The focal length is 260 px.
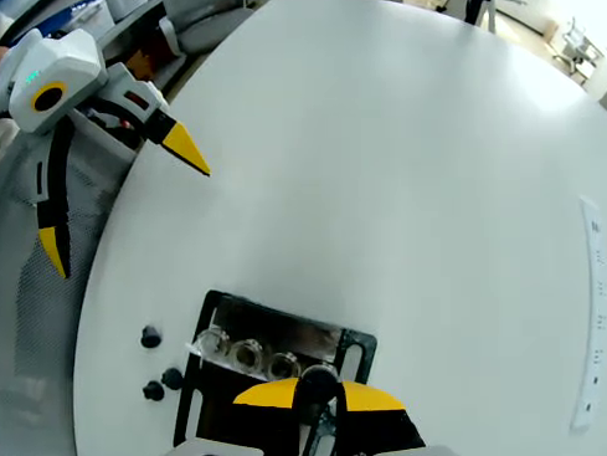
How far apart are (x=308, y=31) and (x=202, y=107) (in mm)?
223

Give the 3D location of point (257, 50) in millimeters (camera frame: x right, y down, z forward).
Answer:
(-72, -273, 333)

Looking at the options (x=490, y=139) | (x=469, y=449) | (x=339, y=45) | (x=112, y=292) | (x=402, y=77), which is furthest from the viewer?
(x=339, y=45)

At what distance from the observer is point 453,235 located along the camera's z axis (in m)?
0.202

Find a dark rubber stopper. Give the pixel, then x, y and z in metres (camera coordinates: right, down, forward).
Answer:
[319, 380], at (0.007, 0.073, 0.111)

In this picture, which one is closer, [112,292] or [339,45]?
[112,292]

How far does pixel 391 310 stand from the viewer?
185 millimetres

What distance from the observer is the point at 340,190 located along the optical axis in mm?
226

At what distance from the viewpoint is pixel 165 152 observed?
10.55 inches

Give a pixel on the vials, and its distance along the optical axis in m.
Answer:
(245, 354), 0.137 m

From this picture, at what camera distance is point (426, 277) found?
19.2 centimetres

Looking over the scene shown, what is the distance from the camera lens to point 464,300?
0.181m

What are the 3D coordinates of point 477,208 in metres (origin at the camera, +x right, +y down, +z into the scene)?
(0.163, -0.023, 0.210)

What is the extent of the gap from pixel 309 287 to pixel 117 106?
0.213 metres

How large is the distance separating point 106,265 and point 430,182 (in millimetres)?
338

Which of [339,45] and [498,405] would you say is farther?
[339,45]

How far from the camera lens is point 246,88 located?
0.294 m

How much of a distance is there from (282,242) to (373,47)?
322mm

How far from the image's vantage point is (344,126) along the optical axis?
10.03 inches
